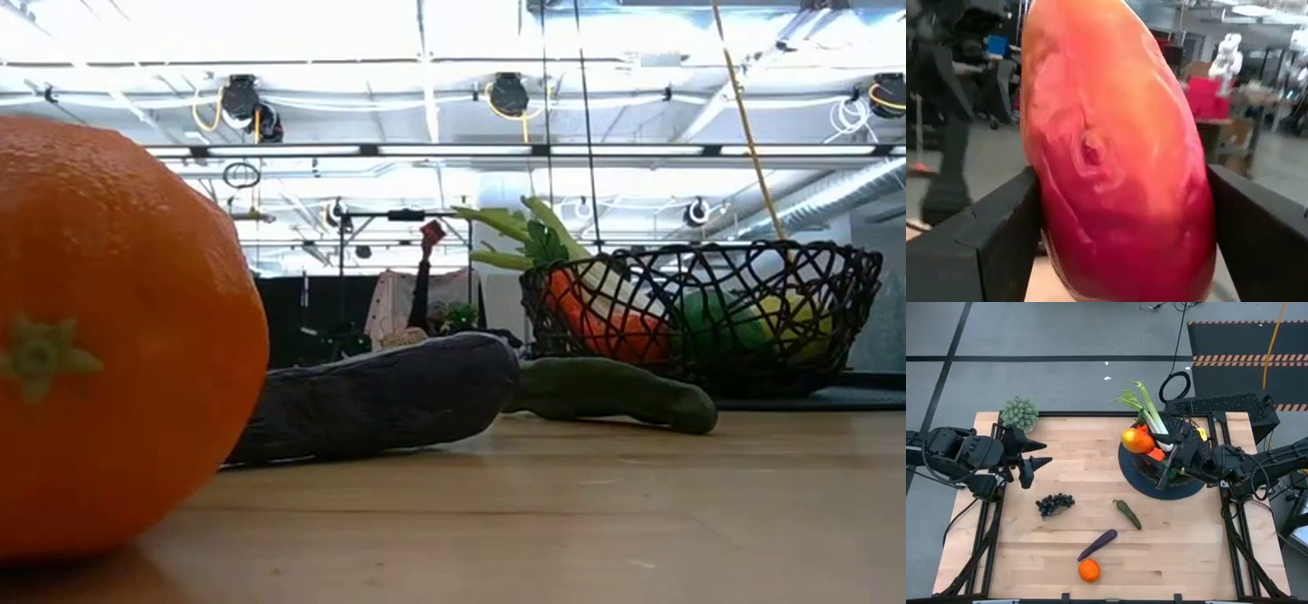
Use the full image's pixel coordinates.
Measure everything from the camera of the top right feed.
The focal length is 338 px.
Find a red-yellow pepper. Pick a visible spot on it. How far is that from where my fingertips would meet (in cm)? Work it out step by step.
Where the fingertips would meet: at (1122, 177), depth ≈ 10.9 cm
Red-yellow pepper: at (1113, 140), depth ≈ 8.7 cm
Ahead = object depth - fingertip depth = 8.7 - 10.9 = -2.2 cm
Right of the fingertips ≈ -0.4 cm
Down from the fingertips ≈ -1.3 cm
Total distance = √(ahead² + right² + down²) = √((-2.2)² + (-0.4)² + (-1.3)²) = 2.6 cm
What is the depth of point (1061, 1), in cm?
10.4
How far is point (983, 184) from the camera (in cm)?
279.0
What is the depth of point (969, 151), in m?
3.453
